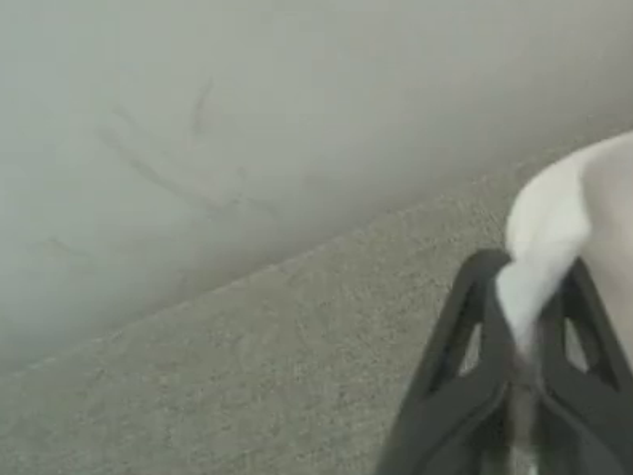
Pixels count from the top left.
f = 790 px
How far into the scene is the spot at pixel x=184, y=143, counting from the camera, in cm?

approximately 37.6 cm

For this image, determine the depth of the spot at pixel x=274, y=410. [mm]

approximately 253 mm

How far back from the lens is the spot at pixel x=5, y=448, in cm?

approximately 29.9 cm

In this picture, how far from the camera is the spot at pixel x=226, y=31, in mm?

approximately 327 mm

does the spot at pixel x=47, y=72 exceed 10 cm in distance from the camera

yes

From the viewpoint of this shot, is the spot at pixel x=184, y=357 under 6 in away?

no

